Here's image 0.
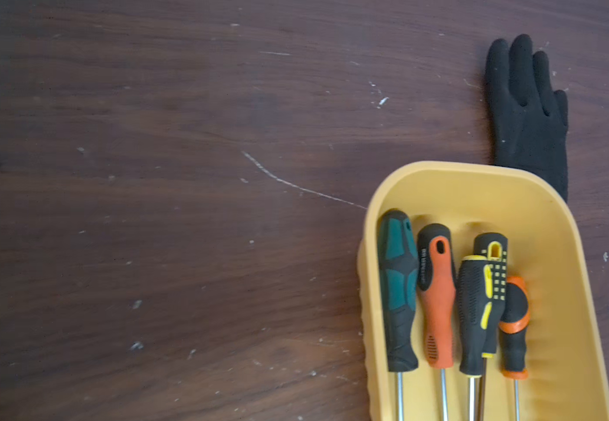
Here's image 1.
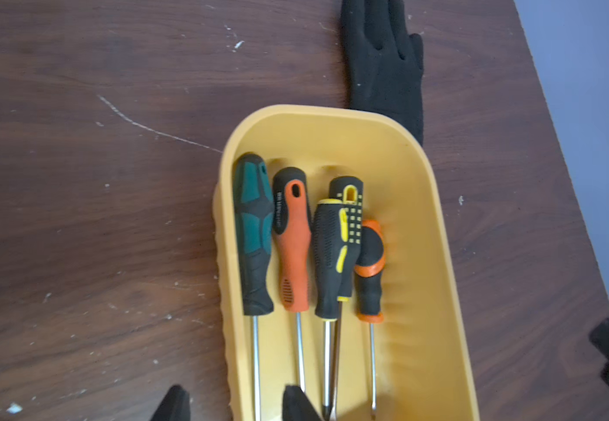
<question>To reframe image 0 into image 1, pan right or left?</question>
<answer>Right.</answer>
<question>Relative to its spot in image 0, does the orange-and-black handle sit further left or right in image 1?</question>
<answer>Left.</answer>
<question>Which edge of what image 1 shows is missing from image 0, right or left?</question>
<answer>Right.</answer>
